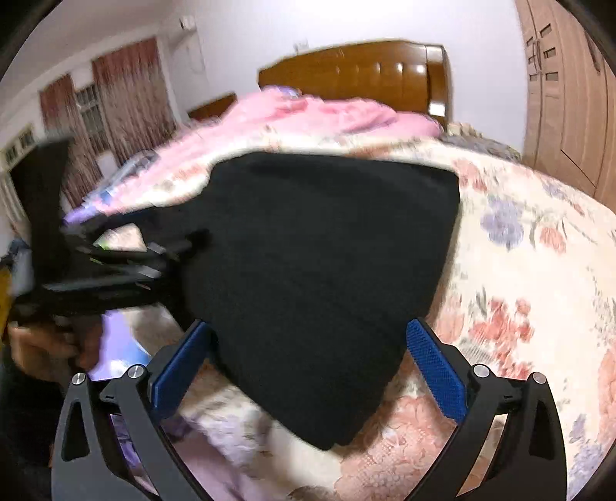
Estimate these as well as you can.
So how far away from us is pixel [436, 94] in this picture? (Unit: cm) 117.5 centimeters.
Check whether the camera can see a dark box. No.
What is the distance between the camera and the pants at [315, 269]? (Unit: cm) 14.0 centimeters.
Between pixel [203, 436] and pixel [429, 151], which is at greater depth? Pixel [429, 151].
